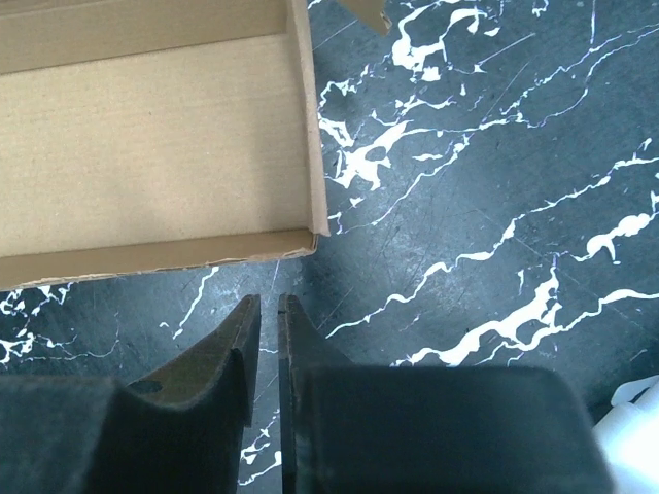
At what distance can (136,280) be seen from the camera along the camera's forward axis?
0.211m

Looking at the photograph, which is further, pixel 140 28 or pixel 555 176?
pixel 555 176

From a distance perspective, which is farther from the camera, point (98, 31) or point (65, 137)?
point (65, 137)

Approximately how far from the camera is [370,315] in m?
0.212

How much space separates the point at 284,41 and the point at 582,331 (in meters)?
0.188

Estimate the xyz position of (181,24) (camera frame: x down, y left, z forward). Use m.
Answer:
(-0.093, 0.062, 0.182)

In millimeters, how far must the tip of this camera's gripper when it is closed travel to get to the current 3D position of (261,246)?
43

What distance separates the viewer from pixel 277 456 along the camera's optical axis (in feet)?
0.718

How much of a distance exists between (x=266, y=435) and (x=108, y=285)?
0.354ft

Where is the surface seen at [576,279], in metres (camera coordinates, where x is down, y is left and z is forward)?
(0.015, -0.110, 0.209)

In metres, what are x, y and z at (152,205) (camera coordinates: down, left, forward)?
(-0.020, 0.085, 0.207)

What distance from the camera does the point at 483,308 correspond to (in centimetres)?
21.1

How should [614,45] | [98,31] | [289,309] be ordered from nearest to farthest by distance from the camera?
1. [289,309]
2. [98,31]
3. [614,45]

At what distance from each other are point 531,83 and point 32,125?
0.231 m

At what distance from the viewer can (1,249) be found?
209 millimetres

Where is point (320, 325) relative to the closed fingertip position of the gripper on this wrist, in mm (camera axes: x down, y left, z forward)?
(18, -17, 65)

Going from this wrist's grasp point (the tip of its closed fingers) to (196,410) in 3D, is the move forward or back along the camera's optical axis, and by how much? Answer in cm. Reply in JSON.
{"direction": "back", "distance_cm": 9.1}

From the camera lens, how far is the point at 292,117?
0.203 m

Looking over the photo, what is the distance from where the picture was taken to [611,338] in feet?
0.695

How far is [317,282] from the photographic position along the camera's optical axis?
0.690 ft

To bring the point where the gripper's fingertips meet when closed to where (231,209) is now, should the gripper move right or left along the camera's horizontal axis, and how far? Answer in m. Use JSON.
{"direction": "left", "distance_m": 0.025}

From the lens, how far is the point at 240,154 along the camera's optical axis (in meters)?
0.205

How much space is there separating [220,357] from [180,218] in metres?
0.135

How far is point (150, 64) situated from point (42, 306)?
131 millimetres

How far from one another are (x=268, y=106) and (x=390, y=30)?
0.207 ft

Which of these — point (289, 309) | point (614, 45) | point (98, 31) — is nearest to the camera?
point (289, 309)
